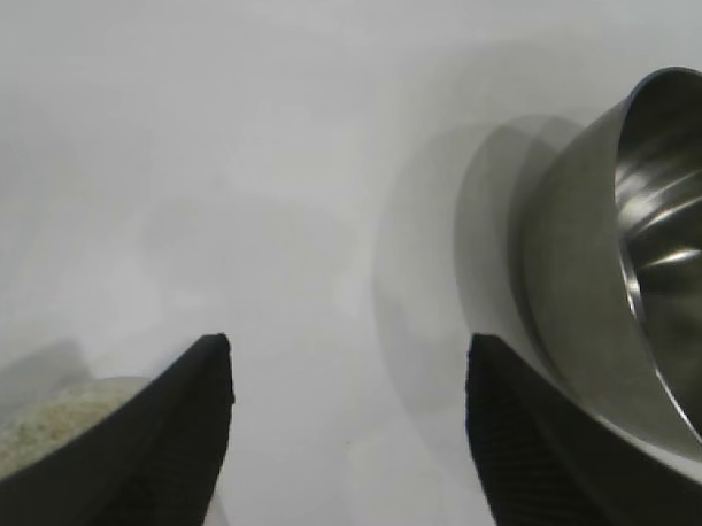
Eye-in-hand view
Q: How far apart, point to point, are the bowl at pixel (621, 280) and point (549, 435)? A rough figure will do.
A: Measured point to point, the bowl at pixel (621, 280) and point (549, 435) are 17 centimeters apart.
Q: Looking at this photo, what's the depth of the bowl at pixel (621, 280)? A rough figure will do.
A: The distance from the camera to the bowl at pixel (621, 280) is 23 centimeters.
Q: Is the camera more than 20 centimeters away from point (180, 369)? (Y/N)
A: N
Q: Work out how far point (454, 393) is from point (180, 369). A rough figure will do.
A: Point (454, 393) and point (180, 369) are 24 centimeters apart.
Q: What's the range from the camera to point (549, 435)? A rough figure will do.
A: In camera coordinates, point (549, 435) has a depth of 8 centimeters.
